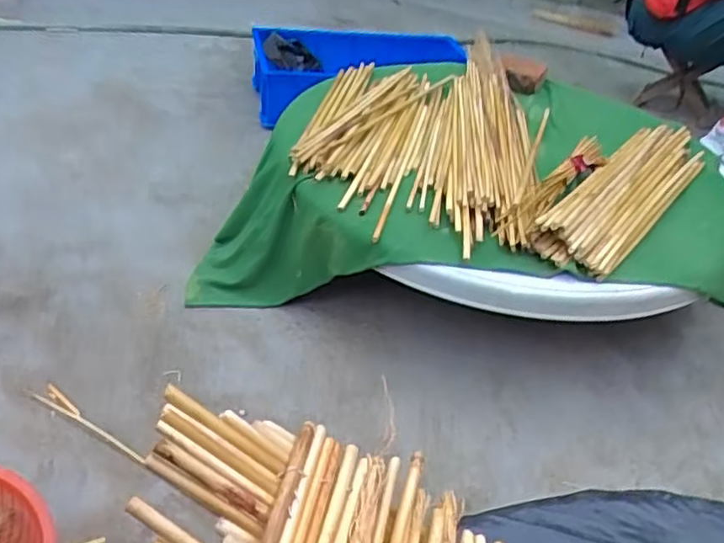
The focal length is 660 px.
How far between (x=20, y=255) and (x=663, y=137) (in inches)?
52.27

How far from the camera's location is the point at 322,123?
53.63 inches

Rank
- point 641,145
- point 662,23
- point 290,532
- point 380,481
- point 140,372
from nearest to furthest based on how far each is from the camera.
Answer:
point 290,532, point 380,481, point 140,372, point 641,145, point 662,23

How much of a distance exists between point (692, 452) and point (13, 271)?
1186 mm

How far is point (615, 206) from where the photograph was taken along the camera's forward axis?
117.8 cm

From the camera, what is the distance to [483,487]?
0.943 meters

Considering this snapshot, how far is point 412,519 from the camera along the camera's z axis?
1.315ft

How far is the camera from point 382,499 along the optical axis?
407mm

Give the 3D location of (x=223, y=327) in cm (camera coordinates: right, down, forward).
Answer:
(-24.1, 9.8, 113.9)

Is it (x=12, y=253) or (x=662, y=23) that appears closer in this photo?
(x=12, y=253)

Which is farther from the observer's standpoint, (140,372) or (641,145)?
(641,145)

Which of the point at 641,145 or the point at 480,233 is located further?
the point at 641,145

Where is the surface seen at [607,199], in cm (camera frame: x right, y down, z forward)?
(42.9, -12.6, 118.8)

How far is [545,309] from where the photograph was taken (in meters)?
1.057

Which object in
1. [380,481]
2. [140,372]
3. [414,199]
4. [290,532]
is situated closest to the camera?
[290,532]

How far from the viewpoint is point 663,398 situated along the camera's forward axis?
3.845 ft

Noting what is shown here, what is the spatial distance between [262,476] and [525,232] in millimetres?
787

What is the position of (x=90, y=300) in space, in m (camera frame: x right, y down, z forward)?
(-0.476, 0.050, 1.133)

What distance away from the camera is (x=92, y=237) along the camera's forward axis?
145.9 cm

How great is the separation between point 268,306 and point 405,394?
311 millimetres

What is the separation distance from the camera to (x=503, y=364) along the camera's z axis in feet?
3.842

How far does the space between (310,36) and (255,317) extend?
1.151 m

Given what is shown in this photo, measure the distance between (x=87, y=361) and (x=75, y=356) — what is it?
4.1 cm
